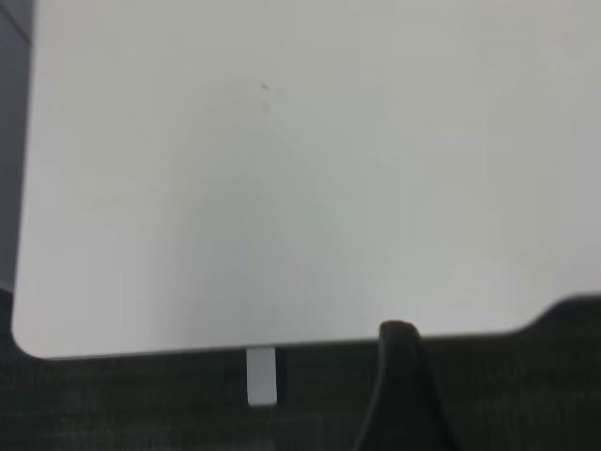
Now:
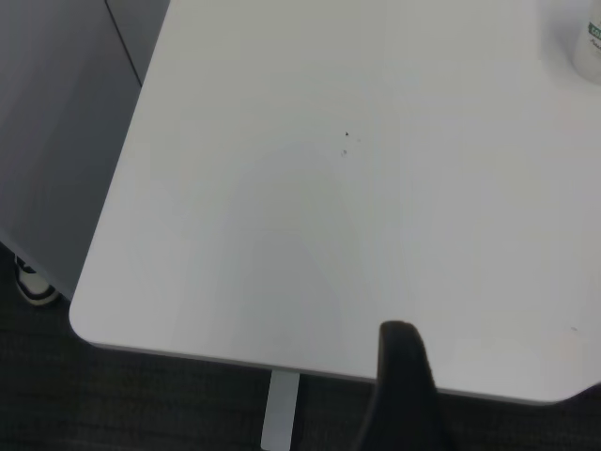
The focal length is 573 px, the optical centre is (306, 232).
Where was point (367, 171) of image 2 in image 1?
[293, 124]
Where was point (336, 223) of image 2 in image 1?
[270, 185]
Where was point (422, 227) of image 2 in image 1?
[358, 174]
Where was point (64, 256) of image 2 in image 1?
[5, 256]
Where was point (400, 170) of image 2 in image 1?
[327, 117]
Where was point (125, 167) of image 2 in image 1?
[32, 164]
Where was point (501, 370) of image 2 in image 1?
[458, 306]
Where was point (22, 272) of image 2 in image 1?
out of view
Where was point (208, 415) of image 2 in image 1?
[192, 382]
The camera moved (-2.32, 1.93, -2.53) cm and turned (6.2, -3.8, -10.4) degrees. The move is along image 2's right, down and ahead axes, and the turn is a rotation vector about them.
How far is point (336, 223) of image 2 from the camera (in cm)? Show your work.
Same point in image 1: (270, 185)
Lens distortion: small
Without the rotation = (270, 185) rotated by (-6.2, 3.8, 10.4) degrees = (311, 245)
Shift in x = 311 - 336 = -25 px
Pixels from centre = 311 - 306 = 5 px
Depth = (focal length * move right - pixels from centre * move ahead) / shift = (573 * (-2.32) - 5 * (-2.53)) / (-25) = (-1329.36 - (-12.65)) / (-25) = -1316.71 / (-25) = 52.7 cm
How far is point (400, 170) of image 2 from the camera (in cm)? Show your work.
Same point in image 1: (327, 117)
Lens distortion: small
Without the rotation = (327, 117) rotated by (-6.2, 3.8, 10.4) degrees = (379, 189)
Shift in x = 379 - 400 = -21 px
Pixels from centre = 379 - 306 = 73 px
Depth = (focal length * move right - pixels from centre * move ahead) / shift = (573 * (-2.32) - 73 * (-2.53)) / (-21) = (-1329.36 - (-184.69)) / (-21) = -1144.67 / (-21) = 54.5 cm
